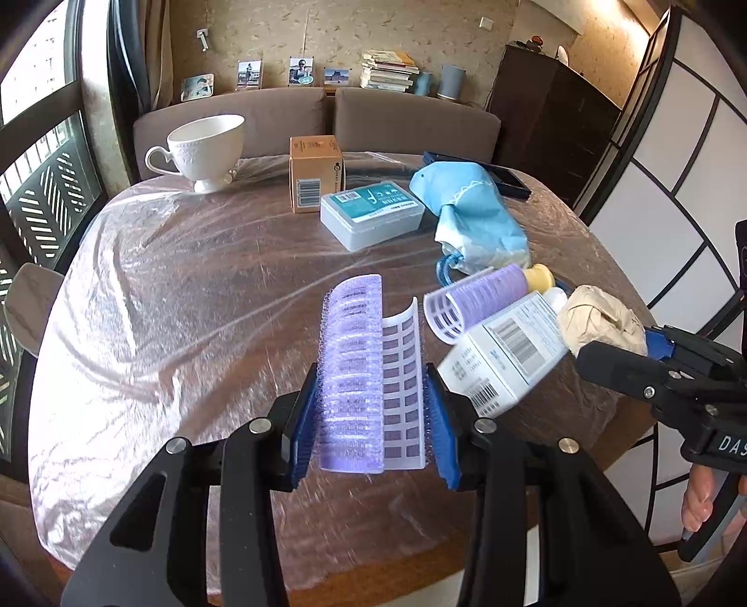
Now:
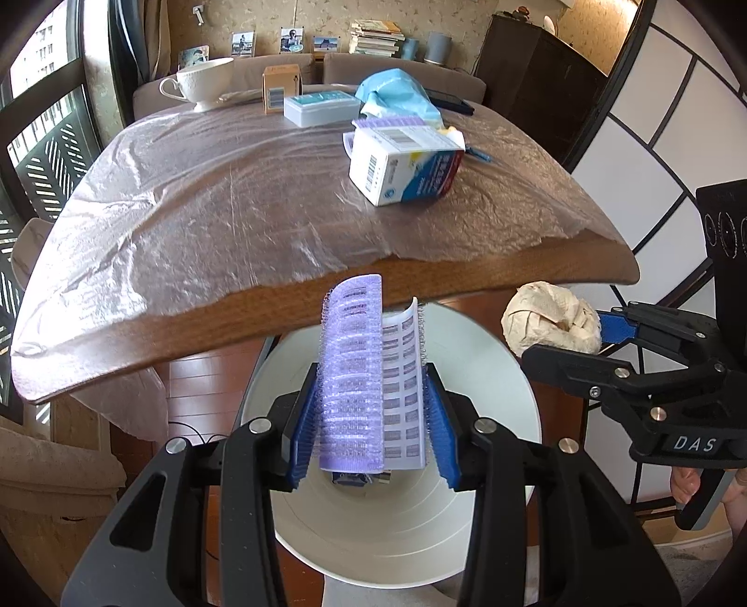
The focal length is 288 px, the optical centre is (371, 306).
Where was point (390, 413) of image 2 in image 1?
moved
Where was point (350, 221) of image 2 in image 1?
hidden
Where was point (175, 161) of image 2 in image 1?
[179, 308]
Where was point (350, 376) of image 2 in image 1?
moved
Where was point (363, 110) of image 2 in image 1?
[439, 237]
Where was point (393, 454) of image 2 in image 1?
moved
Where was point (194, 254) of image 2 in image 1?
hidden
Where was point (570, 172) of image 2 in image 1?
[590, 219]
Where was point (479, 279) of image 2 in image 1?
hidden
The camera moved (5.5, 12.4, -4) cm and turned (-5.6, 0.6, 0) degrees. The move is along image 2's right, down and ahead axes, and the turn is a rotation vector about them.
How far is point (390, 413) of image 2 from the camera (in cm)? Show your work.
In image 1: it moved, so can't triangulate
Estimated depth ≈ 9.4 cm
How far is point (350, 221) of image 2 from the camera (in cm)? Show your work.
In image 1: hidden, so can't triangulate
Estimated depth ≈ 18.2 cm
